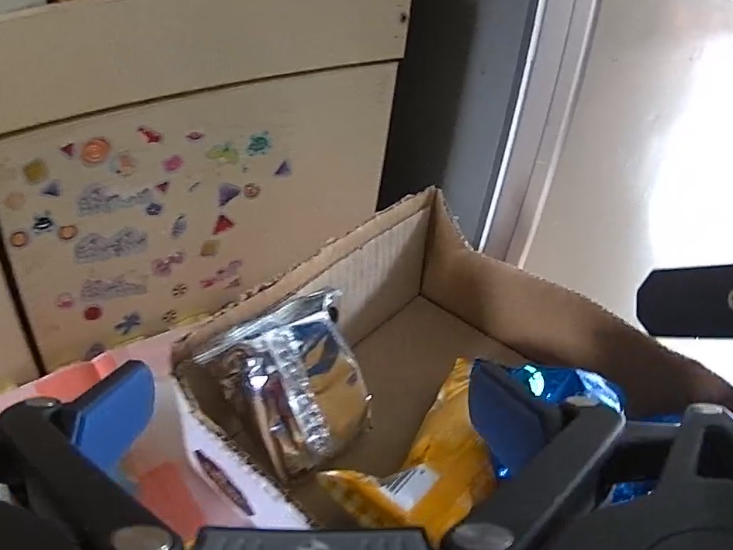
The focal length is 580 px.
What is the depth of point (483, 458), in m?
0.219
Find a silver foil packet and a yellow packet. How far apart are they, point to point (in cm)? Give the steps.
Silver foil packet: pixel (286, 369), depth ~ 23.9 cm
Yellow packet: pixel (445, 474), depth ~ 21.2 cm
Gap in the image plane ~ 7.5 cm
Depth gap = 23.9 - 21.2 = 2.7 cm
Distance = sqrt(gap in the image plane**2 + depth gap**2) = sqrt(7.5**2 + 2.7**2) = 8.0 cm
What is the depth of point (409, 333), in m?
0.348
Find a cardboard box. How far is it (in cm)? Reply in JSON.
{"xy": [424, 302], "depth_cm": 37.1}
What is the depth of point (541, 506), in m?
0.063
